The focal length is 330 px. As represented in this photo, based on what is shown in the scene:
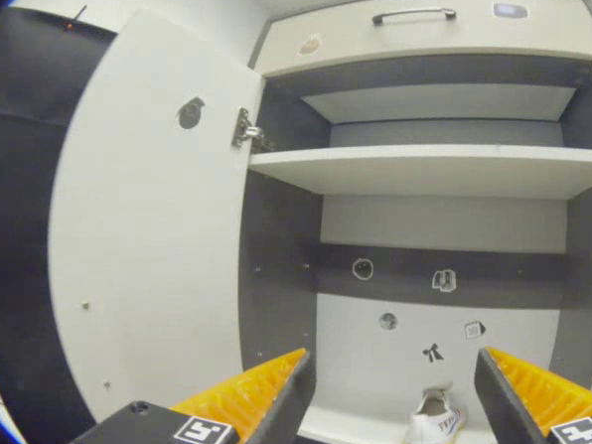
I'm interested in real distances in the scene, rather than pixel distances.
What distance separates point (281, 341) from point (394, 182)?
37.2cm

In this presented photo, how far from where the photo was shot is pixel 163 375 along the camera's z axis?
315mm

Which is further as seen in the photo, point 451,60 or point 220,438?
point 451,60

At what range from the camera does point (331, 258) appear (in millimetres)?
671

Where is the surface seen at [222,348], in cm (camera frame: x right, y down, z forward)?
(-11.3, 19.3, 40.9)

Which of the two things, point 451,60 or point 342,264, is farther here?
point 342,264

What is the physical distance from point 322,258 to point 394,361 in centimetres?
28.9

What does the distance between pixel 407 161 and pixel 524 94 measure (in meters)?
0.26

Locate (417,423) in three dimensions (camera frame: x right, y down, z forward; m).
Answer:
(0.138, 0.308, 0.323)

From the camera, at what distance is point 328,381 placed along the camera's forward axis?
0.64 meters

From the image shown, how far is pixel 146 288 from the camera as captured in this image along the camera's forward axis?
1.035 feet

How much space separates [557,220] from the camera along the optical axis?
435 mm

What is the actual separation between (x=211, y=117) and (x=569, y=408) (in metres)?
0.44

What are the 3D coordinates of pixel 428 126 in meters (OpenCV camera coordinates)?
(0.260, -0.226, 0.584)

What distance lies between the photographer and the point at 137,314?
30.1 cm

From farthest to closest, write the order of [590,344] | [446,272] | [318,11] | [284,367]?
[446,272]
[318,11]
[590,344]
[284,367]

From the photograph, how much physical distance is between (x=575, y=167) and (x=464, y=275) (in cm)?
33.2

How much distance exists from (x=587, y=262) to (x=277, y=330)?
519 millimetres

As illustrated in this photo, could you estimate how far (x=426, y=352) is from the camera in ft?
1.76

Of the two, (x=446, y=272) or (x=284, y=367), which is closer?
(x=284, y=367)

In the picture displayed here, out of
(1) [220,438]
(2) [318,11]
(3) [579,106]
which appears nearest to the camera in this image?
(1) [220,438]

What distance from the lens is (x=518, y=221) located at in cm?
47.9

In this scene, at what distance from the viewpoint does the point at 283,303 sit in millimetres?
558
